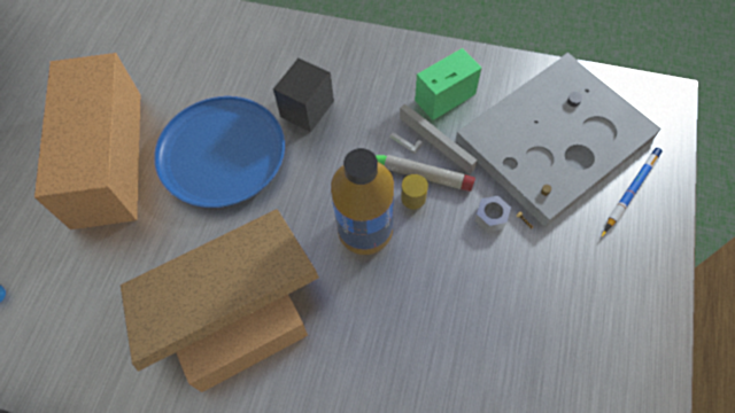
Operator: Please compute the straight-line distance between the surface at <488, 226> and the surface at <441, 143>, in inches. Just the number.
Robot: 4.4
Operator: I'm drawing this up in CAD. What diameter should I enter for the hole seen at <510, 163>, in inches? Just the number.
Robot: 0.6
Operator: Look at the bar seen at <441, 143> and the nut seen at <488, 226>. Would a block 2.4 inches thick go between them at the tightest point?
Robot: no
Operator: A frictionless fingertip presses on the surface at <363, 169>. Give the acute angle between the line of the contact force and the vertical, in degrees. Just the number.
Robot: 1
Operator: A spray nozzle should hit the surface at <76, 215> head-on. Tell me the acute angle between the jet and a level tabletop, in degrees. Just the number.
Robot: 0
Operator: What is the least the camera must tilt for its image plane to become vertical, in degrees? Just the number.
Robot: 63
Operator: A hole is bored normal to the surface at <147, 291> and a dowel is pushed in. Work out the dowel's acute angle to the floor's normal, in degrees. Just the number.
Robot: 29
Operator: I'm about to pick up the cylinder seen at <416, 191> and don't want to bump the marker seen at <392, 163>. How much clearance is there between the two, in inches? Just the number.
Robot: 0.4
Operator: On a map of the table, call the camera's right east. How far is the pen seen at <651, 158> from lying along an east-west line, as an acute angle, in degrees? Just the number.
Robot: 52
